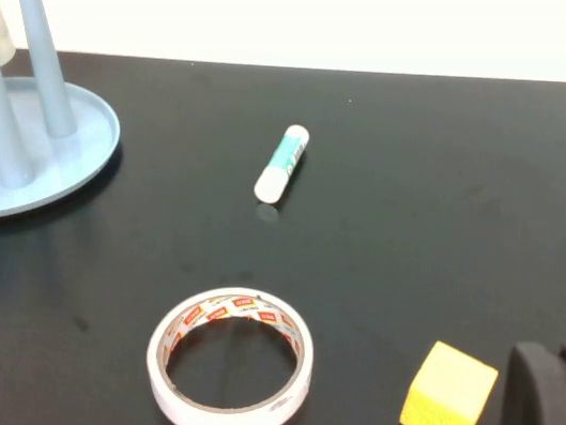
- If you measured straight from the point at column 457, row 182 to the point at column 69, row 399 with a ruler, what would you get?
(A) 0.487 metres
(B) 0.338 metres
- B
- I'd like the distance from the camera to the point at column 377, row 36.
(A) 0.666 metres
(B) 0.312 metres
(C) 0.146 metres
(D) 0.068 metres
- A
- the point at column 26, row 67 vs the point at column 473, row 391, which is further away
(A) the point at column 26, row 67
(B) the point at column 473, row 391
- A
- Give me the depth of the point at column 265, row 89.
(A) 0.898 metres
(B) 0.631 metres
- B
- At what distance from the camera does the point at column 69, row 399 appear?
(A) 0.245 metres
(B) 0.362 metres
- B
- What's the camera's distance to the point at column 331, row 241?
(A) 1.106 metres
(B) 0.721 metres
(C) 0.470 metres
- C
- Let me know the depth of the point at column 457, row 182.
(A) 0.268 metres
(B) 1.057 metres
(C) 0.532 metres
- C
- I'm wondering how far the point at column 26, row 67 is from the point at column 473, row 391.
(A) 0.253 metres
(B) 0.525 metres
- B
